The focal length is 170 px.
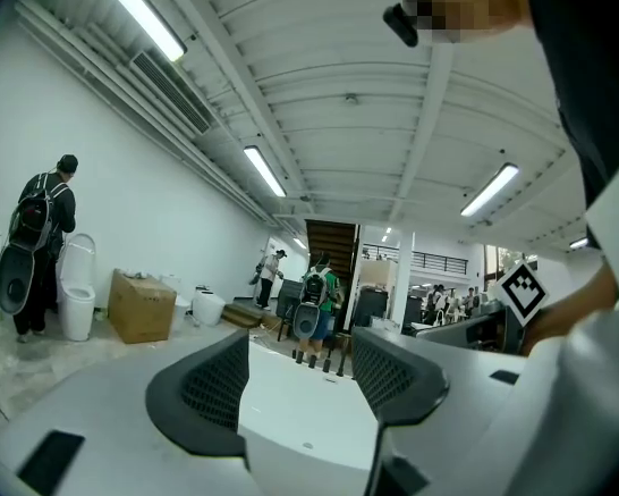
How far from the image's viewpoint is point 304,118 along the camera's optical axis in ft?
5.579

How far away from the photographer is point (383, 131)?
5.356 ft

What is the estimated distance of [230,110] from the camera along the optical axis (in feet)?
5.401

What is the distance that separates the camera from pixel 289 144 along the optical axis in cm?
217.8

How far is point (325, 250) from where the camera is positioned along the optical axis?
4845 millimetres

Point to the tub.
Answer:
[298,410]

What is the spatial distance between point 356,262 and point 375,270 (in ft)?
4.105

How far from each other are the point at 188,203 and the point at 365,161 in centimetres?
290.9

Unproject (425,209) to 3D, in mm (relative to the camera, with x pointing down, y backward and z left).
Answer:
(-739, -2917, -2231)

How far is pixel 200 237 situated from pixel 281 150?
7.131ft

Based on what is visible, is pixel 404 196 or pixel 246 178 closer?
pixel 404 196

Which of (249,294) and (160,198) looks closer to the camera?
(160,198)

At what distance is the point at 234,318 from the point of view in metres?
3.151

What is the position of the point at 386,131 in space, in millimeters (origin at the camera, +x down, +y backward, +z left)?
(-1306, -1623, -865)

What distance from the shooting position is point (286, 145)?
212.2 cm

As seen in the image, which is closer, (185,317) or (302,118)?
(302,118)

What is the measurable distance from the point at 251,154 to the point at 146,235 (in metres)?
1.893

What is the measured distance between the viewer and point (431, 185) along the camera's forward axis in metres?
2.252
